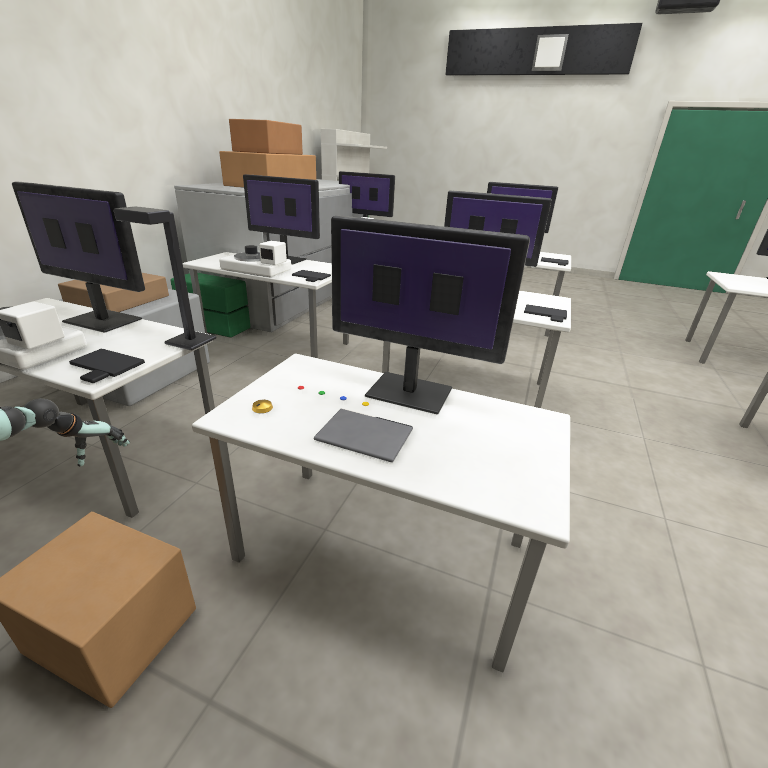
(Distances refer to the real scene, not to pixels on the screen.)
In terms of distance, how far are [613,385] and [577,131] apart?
4786 mm

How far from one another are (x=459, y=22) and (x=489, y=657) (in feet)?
26.192

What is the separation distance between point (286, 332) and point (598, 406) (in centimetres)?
291.1

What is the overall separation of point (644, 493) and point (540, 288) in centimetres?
438.1

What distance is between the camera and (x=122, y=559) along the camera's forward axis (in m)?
1.465

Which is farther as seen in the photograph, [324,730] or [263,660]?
[263,660]

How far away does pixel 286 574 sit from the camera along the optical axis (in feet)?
6.031

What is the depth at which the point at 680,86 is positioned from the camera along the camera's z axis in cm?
569.5

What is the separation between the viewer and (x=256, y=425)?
5.038 ft

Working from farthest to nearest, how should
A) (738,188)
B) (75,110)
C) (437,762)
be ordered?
(738,188) > (75,110) > (437,762)

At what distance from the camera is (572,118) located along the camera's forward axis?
626.9cm

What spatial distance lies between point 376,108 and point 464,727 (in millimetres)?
8243

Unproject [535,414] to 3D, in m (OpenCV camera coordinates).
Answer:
(0.610, 0.123, 1.695)

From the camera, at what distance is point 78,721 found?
1.340 meters

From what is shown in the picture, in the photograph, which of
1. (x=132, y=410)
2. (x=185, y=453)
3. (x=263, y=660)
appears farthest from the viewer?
(x=132, y=410)

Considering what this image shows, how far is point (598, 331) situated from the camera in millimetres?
4713

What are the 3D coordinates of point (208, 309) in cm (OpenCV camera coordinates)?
(-168.5, -71.5, 403.9)

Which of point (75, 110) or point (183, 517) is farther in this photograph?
point (75, 110)

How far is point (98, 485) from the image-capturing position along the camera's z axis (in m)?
2.255

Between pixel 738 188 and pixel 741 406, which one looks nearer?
pixel 741 406

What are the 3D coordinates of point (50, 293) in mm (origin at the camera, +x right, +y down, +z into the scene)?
(-2620, -711, 3304)

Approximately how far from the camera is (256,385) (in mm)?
1793

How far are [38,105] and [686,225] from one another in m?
7.696
